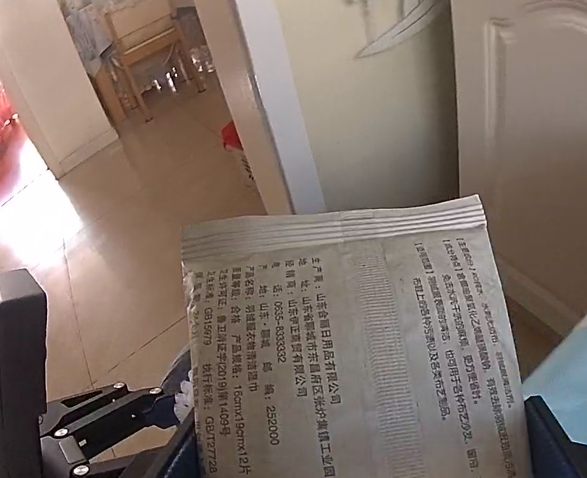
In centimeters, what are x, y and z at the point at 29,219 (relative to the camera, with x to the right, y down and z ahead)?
(-140.7, -14.4, 198.0)

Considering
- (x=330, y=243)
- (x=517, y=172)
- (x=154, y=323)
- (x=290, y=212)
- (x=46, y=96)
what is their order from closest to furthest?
1. (x=330, y=243)
2. (x=517, y=172)
3. (x=290, y=212)
4. (x=154, y=323)
5. (x=46, y=96)

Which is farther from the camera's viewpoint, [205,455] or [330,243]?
[330,243]

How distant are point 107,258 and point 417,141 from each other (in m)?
1.16

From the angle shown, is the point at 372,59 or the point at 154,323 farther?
the point at 154,323

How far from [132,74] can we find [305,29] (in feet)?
7.03

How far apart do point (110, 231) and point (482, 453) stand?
1675 mm

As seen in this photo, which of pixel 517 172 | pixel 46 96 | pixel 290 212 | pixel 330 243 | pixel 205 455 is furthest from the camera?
pixel 46 96

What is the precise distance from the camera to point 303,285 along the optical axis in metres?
0.11

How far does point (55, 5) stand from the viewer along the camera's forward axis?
1.75m

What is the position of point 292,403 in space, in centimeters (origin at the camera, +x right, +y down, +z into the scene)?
(-0.1, 3.8, 9.7)

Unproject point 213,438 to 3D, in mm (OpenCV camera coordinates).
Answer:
(-21, 46, 94)

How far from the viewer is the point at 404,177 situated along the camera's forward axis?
31.10 inches

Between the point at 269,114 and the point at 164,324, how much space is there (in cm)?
76.1

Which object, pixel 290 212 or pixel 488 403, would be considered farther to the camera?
pixel 290 212

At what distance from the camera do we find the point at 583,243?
1.715 feet

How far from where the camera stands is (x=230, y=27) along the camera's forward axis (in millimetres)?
510

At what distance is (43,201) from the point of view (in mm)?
2071

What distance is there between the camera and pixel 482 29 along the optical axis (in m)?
0.50

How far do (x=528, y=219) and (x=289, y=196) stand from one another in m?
0.38

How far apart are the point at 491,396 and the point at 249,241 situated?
0.251ft

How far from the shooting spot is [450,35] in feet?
2.14

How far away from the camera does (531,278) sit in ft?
2.22
